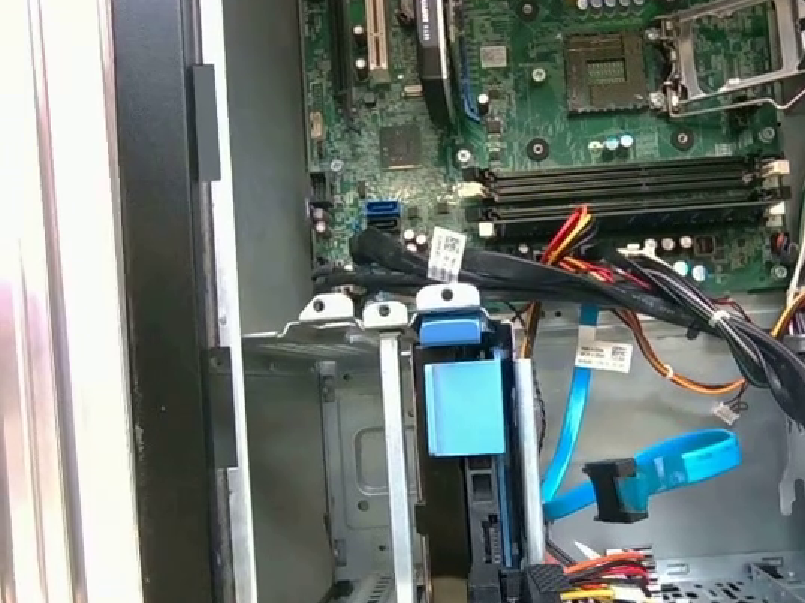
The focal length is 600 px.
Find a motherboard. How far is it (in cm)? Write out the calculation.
Location: (473, 117)
Opposite edges: (308, 145), (780, 145)
Size in the image = 780 - 308 = 472 px
Actual size ≈ 24.4 cm
Depth = focal length * actual size / size in the image = 600 * 24.4 / 472 = 31.0 cm
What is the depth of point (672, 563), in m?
0.317
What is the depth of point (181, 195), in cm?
15.1
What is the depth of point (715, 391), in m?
0.295
